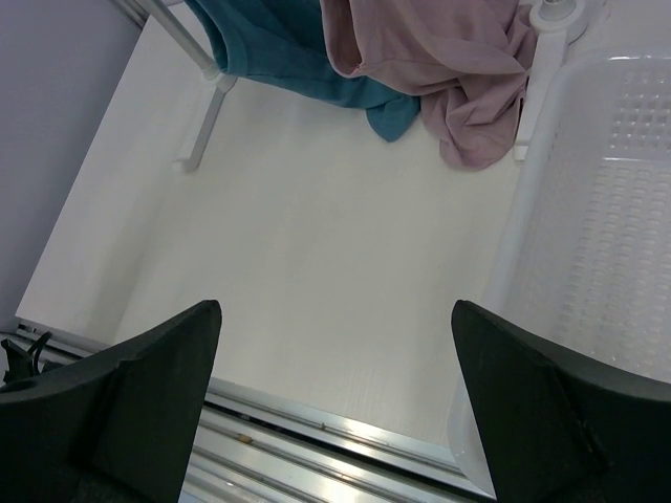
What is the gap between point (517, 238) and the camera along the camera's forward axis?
11.83 inches

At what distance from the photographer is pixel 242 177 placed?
0.602 metres

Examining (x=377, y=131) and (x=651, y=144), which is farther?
(x=377, y=131)

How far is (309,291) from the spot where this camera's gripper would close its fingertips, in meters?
0.341

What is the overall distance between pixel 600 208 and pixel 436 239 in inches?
6.12

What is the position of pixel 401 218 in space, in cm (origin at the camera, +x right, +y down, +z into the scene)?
(7.0, -4.3, 47.0)

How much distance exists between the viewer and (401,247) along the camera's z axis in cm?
45.8

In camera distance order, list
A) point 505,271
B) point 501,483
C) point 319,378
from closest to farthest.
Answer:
point 501,483 < point 505,271 < point 319,378

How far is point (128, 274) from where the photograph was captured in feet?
2.092

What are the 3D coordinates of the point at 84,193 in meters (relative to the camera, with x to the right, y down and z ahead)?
(-0.483, -0.119, 0.769)

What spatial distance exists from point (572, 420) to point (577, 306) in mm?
336

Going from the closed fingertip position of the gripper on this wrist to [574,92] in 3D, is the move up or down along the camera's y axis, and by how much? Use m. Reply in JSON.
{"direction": "up", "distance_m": 0.153}

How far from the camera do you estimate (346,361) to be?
17.32 inches

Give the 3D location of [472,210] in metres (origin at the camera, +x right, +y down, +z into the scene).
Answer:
(0.141, -0.049, 0.437)

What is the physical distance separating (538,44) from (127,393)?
1.687 ft

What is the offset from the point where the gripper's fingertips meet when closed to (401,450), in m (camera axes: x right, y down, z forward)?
(0.060, 0.164, 0.237)

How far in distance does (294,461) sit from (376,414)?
4.12 inches

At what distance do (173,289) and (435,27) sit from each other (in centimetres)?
47.9

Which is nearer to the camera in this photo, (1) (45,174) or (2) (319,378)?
(2) (319,378)

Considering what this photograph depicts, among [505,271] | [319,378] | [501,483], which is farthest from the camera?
[319,378]

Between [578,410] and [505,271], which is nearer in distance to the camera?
[578,410]

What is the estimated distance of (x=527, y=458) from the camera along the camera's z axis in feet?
0.298

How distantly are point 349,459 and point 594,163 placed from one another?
374 millimetres

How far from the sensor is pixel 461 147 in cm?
45.1

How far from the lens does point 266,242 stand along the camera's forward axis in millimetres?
541

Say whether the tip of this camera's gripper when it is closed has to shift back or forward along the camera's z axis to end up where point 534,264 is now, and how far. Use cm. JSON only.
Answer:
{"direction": "forward", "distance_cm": 18.1}

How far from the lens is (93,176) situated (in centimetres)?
77.5
